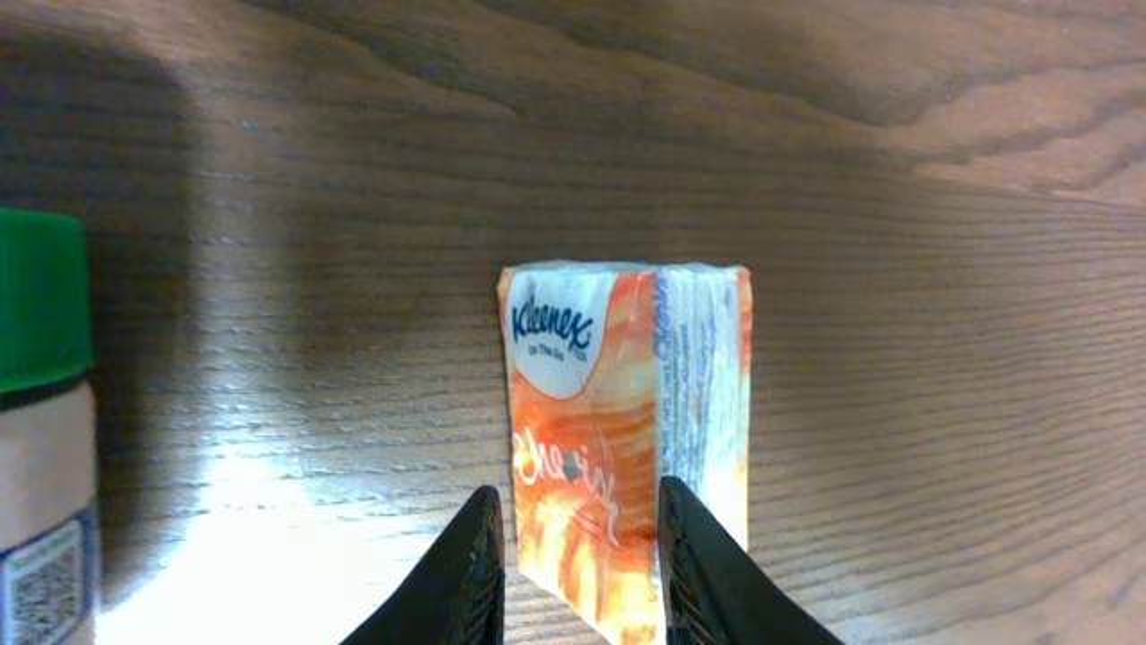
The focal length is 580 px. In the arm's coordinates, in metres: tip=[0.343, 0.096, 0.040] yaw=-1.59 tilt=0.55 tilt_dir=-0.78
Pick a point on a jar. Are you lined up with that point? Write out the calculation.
Jar: at (49, 540)
Spot straight below the gripper: (487, 455)
Gap right in the picture ≈ -0.069 m
Gap up in the picture ≈ 0.007 m (measured in the arm's xy plane; from this camera angle, the point appears below the landing spot)
Picture right, in the arm's axes = (cos(yaw), sin(yaw)) = (cos(-1.59), sin(-1.59)) = (-0.019, -1.000)
Picture up, in the arm's axes = (-sin(yaw), cos(yaw)) = (1.000, -0.019)
Move = gap right · picture right + gap up · picture up = -0.069 · (-0.019, -1.000) + 0.007 · (1.000, -0.019) = (0.008, 0.069) m
Target = tip + move = (0.343, 0.096) + (0.008, 0.069) = (0.351, 0.165) m
Length of the move = √(0.008² + 0.069²) = 0.069 m
Lined up (within 0.02 m)? 0.069 ≥ 0.02, so no
